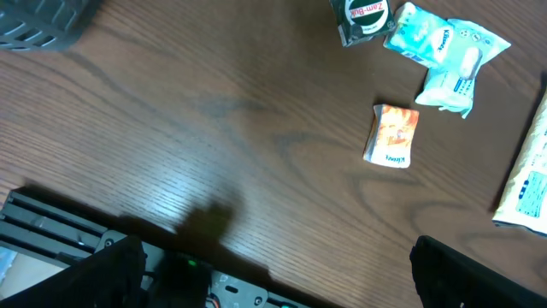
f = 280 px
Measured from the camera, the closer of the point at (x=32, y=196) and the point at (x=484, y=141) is the point at (x=32, y=196).
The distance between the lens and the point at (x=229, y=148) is 33.9 cm.
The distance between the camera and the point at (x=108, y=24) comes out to 31.0 cm.
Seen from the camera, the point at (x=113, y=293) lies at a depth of 8.2 cm.
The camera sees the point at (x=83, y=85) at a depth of 31.0 cm.
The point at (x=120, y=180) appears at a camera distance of 32.4 cm.
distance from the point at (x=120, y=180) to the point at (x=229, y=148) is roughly 13.3 cm
